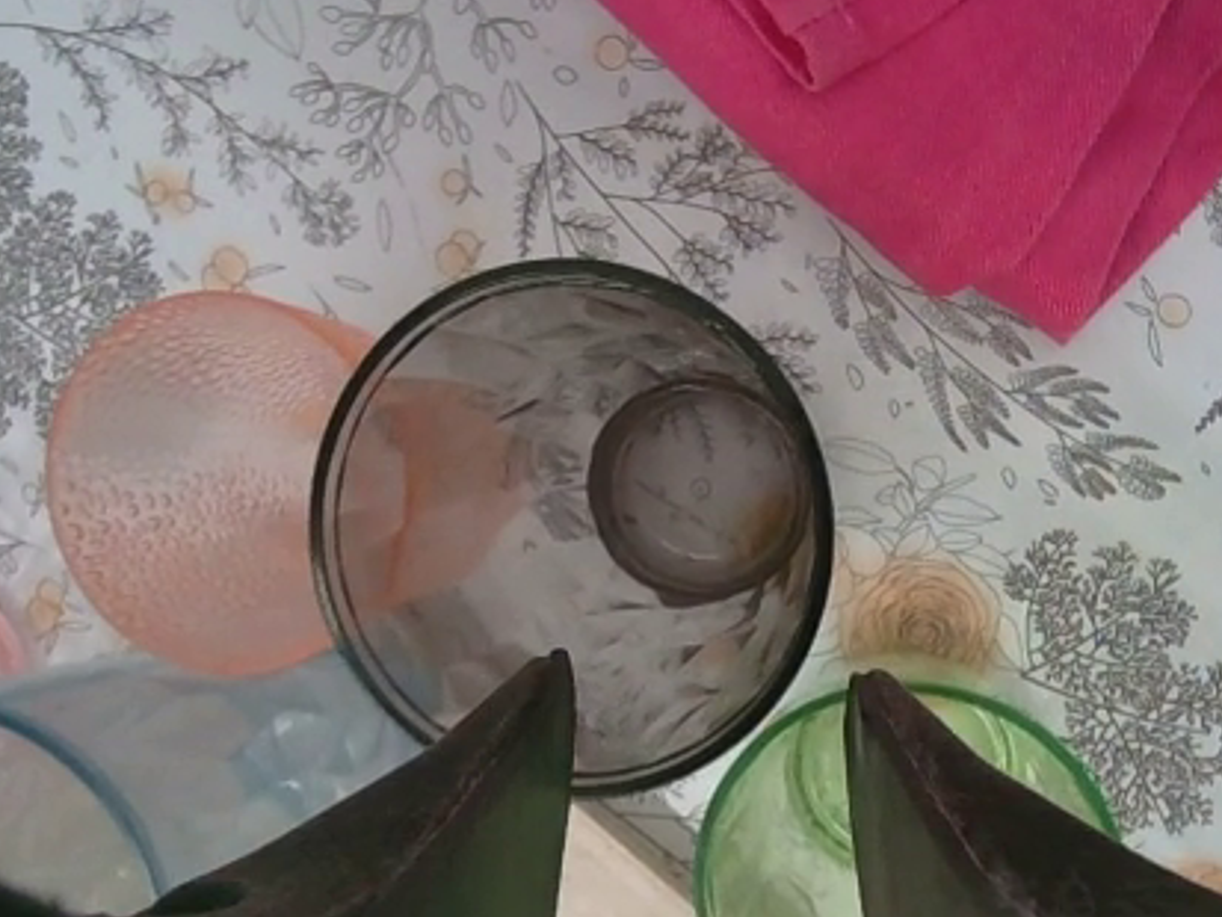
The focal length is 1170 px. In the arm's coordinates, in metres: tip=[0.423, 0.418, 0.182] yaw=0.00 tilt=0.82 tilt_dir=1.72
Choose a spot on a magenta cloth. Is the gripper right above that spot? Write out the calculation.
Magenta cloth: pixel (1042, 63)
Where the gripper would land: (745, 646)
Error right in the picture ≈ 0.055 m
Error up in the picture ≈ 0.122 m
Picture right, in the arm's axes = (cos(yaw), sin(yaw)) = (cos(0.00), sin(0.00)) = (1.000, 0.000)
Picture up, in the arm's axes = (-sin(yaw), cos(yaw)) = (0.000, 1.000)
Move = error right × picture right + error up × picture up = 0.055 × (1.000, 0.000) + 0.122 × (0.000, 1.000) = (0.055, 0.122) m
New position = tip + move = (0.423, 0.418) + (0.055, 0.122) = (0.478, 0.540) m
Length of the move = √(0.055² + 0.122²) = 0.134 m
Lined up (within 0.02 m)? 0.134 ≥ 0.02, so no
